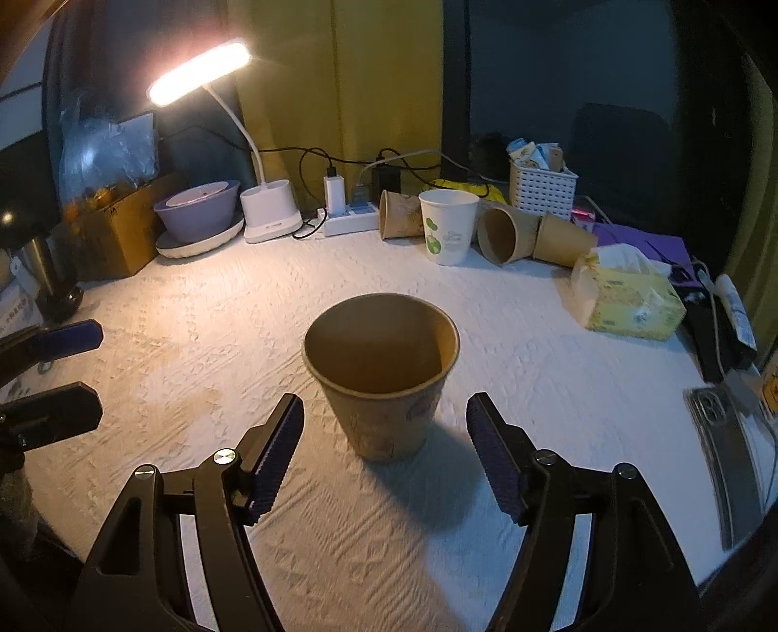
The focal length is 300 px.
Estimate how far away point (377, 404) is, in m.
0.115
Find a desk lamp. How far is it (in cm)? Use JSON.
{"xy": [268, 205], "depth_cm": 45.1}
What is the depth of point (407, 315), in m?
0.162
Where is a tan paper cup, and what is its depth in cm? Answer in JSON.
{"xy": [563, 242], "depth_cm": 31.4}
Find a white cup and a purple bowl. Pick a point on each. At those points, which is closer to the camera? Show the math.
White cup: at (450, 211), depth: about 31.0 cm
Purple bowl: at (195, 220), depth: about 38.4 cm
Comparison: 31.0 < 38.4
Closer to the camera: white cup
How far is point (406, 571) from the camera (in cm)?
11.3
